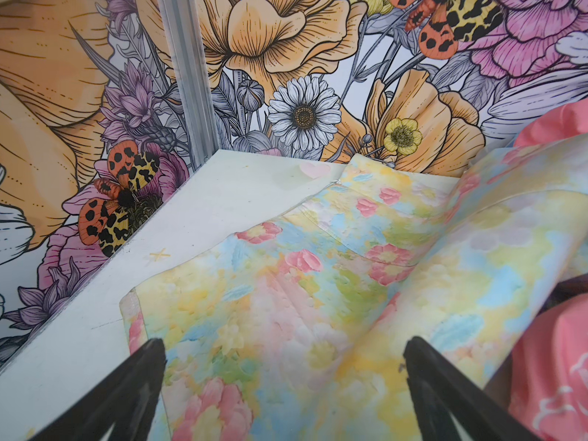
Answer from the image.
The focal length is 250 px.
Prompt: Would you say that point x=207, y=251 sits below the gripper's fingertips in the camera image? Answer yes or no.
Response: No

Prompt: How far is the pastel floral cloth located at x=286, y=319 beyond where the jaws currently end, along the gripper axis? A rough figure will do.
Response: Around 7 cm

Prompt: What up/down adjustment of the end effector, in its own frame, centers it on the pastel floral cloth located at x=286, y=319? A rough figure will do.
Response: Down: 6 cm

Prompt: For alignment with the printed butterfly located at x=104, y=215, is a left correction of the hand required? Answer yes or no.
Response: Yes

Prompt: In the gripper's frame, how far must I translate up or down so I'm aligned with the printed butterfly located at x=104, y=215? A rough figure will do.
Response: Down: 6 cm

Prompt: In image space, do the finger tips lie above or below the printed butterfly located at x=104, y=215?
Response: Below

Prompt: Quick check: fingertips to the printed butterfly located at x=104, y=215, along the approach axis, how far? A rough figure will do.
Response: Around 22 cm

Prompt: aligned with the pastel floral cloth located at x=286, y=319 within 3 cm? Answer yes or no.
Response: No

